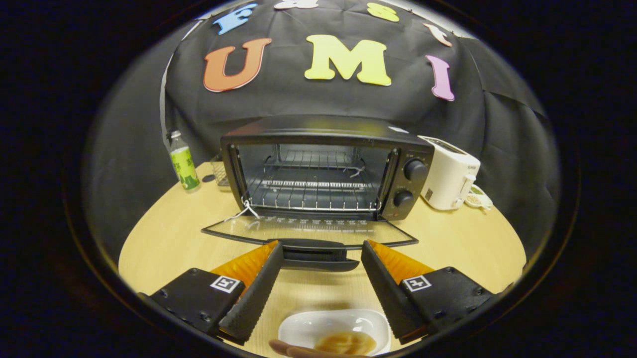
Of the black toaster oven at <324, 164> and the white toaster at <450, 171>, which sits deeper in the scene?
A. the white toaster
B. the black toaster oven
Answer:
B
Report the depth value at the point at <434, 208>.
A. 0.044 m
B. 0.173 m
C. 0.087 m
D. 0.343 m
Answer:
D
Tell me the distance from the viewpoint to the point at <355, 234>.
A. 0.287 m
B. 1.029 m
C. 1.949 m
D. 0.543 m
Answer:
A
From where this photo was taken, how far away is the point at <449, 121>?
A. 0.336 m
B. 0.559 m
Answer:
B
